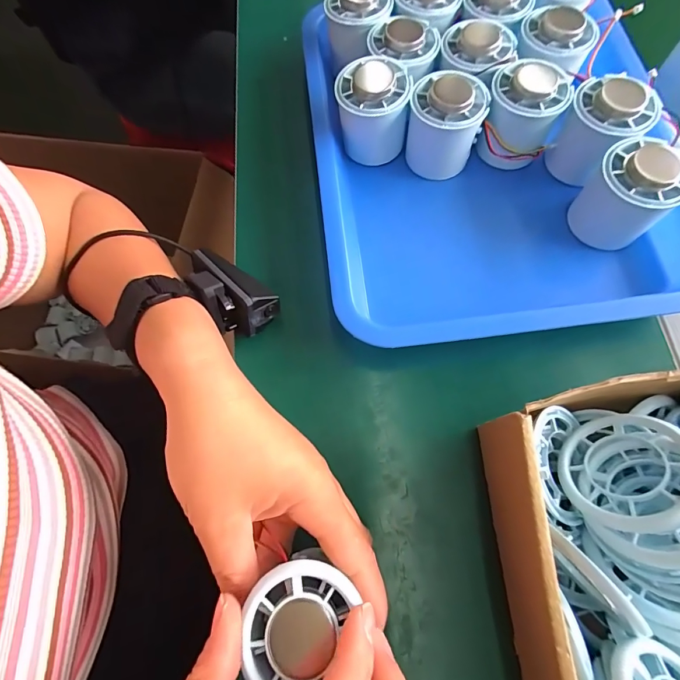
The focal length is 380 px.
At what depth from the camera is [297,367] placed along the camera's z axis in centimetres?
27.2

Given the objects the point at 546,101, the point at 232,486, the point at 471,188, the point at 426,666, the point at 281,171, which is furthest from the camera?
the point at 281,171

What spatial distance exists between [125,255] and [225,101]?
0.546 meters

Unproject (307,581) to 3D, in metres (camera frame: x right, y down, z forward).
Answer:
(-0.015, 0.114, 0.180)

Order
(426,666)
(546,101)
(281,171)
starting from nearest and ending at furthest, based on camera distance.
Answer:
1. (426,666)
2. (546,101)
3. (281,171)

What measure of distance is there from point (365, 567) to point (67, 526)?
15.8 centimetres

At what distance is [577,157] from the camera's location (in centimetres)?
27.8

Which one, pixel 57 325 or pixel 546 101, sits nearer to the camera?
pixel 546 101

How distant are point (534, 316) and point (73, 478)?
0.287m

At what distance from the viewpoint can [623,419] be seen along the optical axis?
194 millimetres

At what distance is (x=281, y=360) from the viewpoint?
0.275 meters

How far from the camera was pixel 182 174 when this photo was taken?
671 millimetres

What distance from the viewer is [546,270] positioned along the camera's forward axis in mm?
295

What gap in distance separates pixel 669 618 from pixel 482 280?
222 mm

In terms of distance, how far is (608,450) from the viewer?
0.627 ft

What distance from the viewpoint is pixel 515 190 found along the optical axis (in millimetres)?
305

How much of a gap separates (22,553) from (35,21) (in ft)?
2.735

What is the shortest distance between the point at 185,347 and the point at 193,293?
5.3 cm

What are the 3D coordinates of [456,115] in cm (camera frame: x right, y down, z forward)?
(8.0, -15.5, 26.3)

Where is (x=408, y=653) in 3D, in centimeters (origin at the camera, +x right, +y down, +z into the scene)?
(3.8, 17.2, 20.9)

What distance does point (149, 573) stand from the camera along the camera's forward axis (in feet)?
1.199

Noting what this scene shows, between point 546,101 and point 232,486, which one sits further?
point 546,101

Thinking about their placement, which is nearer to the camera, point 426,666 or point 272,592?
point 272,592
